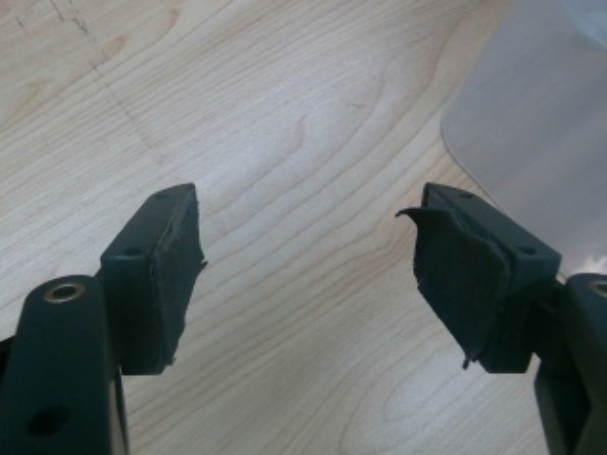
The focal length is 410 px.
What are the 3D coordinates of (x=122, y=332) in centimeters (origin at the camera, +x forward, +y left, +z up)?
(7.7, 3.5, -2.0)

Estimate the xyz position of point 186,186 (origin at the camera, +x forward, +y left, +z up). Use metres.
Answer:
(0.110, 0.032, 0.011)

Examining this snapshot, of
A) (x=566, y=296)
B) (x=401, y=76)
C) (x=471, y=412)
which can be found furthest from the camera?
(x=401, y=76)

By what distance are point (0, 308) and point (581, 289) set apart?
0.206 meters

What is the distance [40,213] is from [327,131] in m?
0.143

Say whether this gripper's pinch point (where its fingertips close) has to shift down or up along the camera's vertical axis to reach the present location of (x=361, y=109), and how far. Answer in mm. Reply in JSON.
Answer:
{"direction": "up", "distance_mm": 57}

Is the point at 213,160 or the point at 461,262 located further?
the point at 213,160

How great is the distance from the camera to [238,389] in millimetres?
167

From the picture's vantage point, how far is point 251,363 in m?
0.170

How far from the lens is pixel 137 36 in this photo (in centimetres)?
22.3

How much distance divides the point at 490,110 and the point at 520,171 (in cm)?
3.1

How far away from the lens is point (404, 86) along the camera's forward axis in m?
0.220

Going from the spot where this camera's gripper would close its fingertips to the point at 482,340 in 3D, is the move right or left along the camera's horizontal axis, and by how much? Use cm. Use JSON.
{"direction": "right", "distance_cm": 3.7}

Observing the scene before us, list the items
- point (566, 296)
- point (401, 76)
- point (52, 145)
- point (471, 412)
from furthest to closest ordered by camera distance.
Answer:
point (401, 76) > point (52, 145) > point (471, 412) > point (566, 296)

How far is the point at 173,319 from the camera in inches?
3.35

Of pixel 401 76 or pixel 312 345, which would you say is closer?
pixel 312 345

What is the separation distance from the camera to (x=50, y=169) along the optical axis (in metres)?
0.193

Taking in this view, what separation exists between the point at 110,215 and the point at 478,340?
16.4 centimetres

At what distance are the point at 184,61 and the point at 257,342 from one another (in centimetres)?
15.2

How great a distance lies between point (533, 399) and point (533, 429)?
12 mm

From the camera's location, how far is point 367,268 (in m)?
0.187

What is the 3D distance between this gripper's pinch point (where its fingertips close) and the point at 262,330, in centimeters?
8.4

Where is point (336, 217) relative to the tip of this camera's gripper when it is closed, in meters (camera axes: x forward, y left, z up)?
(0.086, -0.016, 0.000)

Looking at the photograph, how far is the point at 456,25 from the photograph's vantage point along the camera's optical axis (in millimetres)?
236

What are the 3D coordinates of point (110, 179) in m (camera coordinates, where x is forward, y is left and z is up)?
(0.194, 0.093, 0.023)

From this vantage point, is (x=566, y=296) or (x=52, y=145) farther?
(x=52, y=145)

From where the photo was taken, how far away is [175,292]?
86 mm
